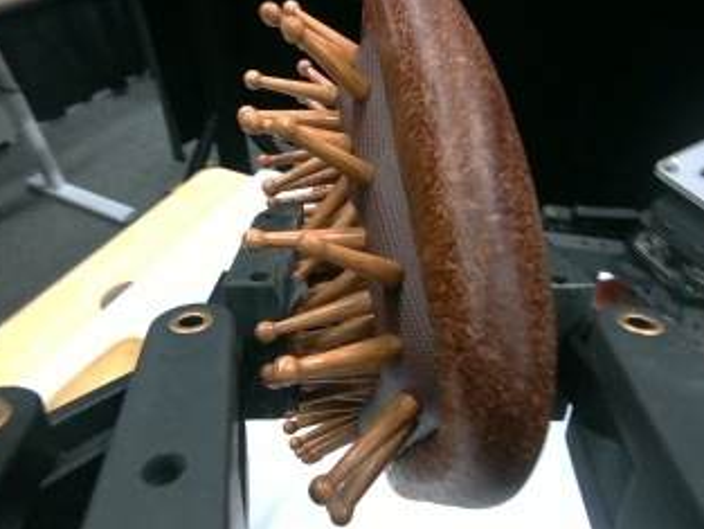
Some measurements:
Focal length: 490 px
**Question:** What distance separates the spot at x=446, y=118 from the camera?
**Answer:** Estimated at 6.7 centimetres.

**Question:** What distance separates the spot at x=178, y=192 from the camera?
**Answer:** Estimated at 65.4 centimetres.

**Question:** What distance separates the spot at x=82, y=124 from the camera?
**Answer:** Estimated at 212.7 centimetres.

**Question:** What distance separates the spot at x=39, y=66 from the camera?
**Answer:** Estimated at 196.5 centimetres.

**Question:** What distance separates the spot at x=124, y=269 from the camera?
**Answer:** Estimated at 54.3 centimetres.

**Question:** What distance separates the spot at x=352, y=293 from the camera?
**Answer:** Estimated at 9.5 centimetres.

